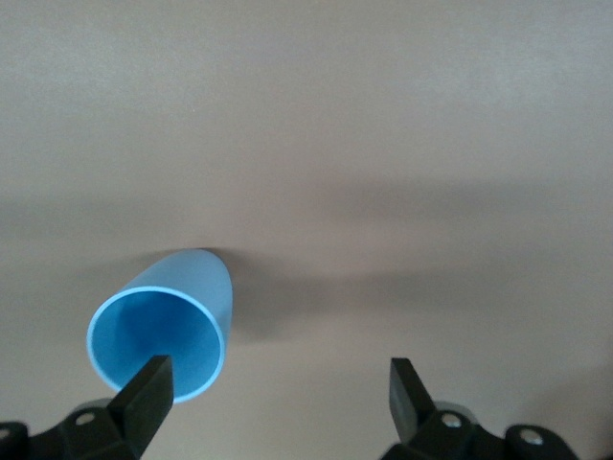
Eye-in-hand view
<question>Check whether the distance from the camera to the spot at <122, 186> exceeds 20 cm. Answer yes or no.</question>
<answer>yes</answer>
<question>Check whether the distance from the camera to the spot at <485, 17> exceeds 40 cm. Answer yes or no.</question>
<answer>no</answer>
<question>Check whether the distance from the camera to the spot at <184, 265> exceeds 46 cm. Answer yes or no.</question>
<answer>no</answer>
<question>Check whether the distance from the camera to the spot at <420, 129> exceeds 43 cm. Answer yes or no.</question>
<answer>no</answer>
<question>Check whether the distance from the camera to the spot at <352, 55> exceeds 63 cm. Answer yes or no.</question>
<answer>no</answer>
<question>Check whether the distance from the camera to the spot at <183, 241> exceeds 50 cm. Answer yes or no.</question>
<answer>no</answer>
